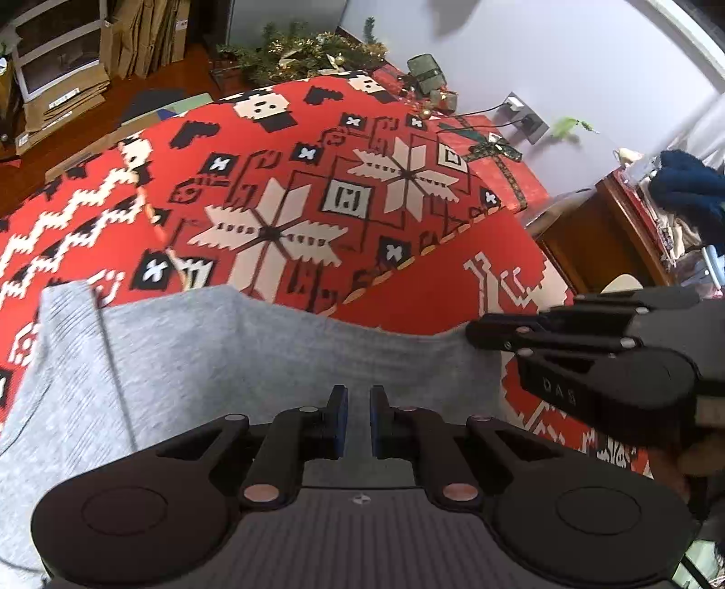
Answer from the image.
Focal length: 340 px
Of the two, the spot at <589, 82> and the grey garment at pixel <254, 358>, the farther is the spot at <589, 82>.
The camera sees the spot at <184, 182> at a depth of 20.1 cm.
The grey garment at pixel <254, 358> and the spot at <184, 182> are 13.8 cm apart.
Comparing the spot at <238, 555> and the spot at <383, 130>, the more distant object is the spot at <383, 130>.
Between the spot at <297, 538> and the spot at <383, 130>, the distance is 31.0 cm.
The spot at <366, 543> is at a depth of 4.9 cm.
The distance from the camera to the spot at <441, 506> is 5.8 cm.
